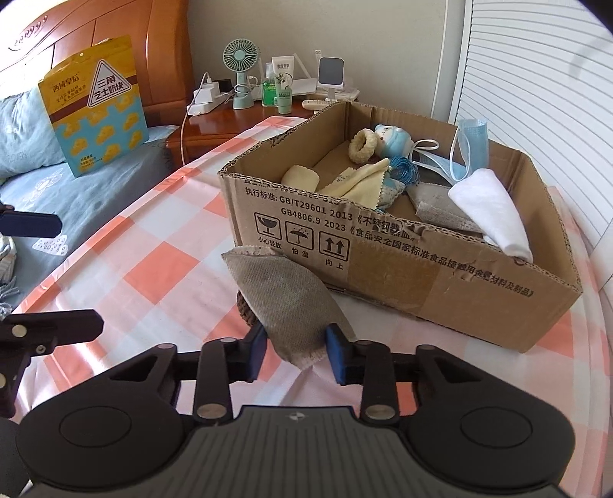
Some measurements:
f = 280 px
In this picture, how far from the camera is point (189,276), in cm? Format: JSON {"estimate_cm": 23}
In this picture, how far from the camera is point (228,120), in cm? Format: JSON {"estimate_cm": 65}
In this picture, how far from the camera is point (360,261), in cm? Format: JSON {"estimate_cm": 18}
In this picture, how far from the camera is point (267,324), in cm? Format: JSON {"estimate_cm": 14}
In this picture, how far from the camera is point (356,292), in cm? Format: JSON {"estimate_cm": 20}
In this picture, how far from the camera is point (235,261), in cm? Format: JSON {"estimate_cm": 16}
